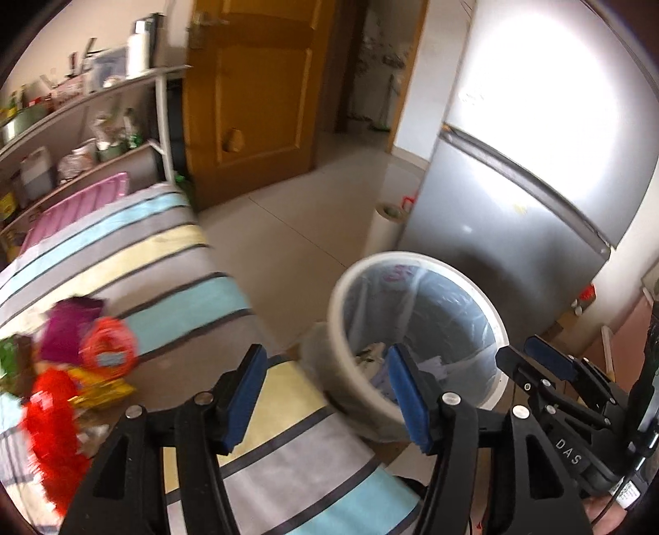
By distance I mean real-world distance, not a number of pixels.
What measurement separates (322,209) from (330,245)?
290 millimetres

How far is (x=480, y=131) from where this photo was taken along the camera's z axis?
37.8 cm

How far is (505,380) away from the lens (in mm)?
227

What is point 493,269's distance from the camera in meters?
0.501

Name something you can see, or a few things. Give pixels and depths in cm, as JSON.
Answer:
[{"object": "paper roll", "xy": [387, 226], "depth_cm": 83.4}, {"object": "striped tablecloth", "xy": [165, 264], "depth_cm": 22.1}]

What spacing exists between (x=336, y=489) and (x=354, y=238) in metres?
1.096

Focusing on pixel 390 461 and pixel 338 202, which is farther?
pixel 338 202

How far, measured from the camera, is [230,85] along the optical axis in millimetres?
784

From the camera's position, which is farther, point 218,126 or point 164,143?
point 218,126

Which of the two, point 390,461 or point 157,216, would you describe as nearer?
point 157,216

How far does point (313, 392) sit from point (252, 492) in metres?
0.086

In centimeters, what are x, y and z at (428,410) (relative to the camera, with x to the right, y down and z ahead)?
(3.3, 4.0, 6.8)

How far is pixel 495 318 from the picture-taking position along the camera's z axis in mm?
290

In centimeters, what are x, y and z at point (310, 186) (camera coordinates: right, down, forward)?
(-9.1, -57.5, 142.4)

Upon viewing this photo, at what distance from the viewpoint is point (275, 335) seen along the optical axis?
30.19 inches

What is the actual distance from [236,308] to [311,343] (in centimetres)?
13.9

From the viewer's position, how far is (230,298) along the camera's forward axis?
8.22 inches

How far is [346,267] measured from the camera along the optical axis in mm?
1016
